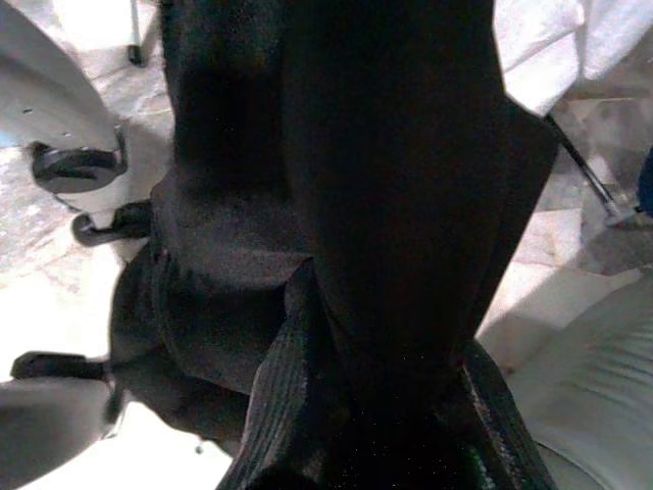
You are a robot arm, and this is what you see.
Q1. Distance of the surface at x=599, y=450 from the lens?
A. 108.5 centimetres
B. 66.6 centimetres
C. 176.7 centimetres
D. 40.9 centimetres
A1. D

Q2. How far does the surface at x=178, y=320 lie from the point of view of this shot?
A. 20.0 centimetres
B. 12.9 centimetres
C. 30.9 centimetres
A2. B

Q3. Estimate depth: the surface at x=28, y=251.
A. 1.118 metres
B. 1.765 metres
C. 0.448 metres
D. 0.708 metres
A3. D

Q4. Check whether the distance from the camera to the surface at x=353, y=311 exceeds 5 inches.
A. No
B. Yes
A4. A

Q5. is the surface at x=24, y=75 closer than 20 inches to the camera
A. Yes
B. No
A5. A

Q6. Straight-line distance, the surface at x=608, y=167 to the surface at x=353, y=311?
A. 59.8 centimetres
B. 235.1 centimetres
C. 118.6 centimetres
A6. C

